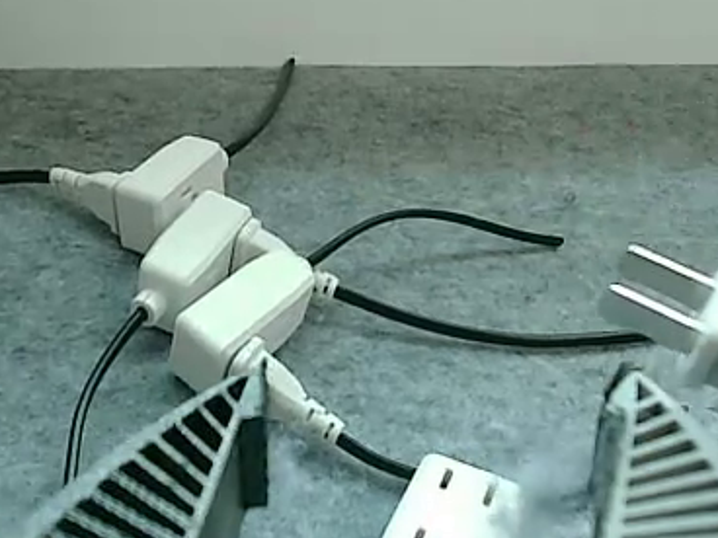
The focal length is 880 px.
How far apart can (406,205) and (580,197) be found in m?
0.08

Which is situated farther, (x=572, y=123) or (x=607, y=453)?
(x=572, y=123)

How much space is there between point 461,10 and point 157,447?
420 mm

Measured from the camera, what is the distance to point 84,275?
0.32 metres

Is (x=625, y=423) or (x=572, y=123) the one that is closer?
(x=625, y=423)

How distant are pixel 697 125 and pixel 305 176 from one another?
0.22m

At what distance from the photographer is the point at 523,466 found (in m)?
0.27

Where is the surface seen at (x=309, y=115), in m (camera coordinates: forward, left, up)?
(0.433, 0.025, 0.076)

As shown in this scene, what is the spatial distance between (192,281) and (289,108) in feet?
0.58

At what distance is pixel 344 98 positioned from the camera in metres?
0.45

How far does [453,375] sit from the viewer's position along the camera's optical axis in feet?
0.99

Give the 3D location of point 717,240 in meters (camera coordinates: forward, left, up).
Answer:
(0.391, -0.155, 0.012)

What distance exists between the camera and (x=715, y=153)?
0.46m

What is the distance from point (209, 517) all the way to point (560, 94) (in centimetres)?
43.0

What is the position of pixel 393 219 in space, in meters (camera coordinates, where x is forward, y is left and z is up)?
(0.335, -0.013, 0.019)

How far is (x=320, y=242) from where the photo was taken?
0.35 m

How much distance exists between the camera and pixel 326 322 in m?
0.31

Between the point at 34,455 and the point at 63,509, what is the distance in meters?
0.17

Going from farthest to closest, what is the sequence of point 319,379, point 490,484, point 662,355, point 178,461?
point 662,355, point 319,379, point 490,484, point 178,461

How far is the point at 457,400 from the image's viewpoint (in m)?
0.29

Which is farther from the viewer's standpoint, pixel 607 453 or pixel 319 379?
pixel 319 379

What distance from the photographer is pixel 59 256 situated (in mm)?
323

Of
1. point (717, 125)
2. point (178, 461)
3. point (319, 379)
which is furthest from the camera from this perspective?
point (717, 125)
